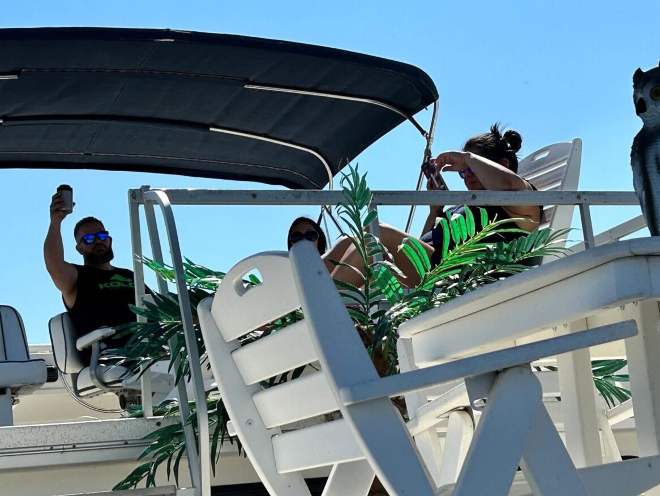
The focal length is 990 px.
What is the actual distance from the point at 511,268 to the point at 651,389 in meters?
1.66

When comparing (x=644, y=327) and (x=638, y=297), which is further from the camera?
(x=644, y=327)

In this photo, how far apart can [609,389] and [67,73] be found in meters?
2.70

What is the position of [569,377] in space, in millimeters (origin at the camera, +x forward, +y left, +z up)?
(1779, -428, -231)

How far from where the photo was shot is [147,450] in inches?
118

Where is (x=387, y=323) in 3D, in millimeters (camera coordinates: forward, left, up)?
(2899, -168, -222)

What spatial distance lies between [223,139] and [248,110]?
1.02 feet

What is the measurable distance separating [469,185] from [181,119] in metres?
1.54

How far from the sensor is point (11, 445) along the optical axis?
294cm

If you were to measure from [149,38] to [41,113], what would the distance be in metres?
0.83

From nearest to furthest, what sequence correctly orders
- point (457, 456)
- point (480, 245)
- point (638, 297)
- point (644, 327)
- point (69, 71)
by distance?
point (638, 297)
point (644, 327)
point (457, 456)
point (480, 245)
point (69, 71)

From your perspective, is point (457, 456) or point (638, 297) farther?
point (457, 456)

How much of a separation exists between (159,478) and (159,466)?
4 cm

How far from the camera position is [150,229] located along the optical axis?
3182 mm

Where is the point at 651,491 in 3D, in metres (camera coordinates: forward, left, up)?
(1.58, -0.51, -0.39)

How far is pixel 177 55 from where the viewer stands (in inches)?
175

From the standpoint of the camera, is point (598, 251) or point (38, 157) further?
point (38, 157)

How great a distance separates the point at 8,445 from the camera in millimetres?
2943

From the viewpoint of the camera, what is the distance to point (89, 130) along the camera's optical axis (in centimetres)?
500

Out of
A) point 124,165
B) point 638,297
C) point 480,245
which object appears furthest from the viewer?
point 124,165

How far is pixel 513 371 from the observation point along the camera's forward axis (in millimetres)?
1397

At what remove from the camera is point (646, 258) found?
1351 millimetres

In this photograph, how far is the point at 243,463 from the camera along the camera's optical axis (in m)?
3.28
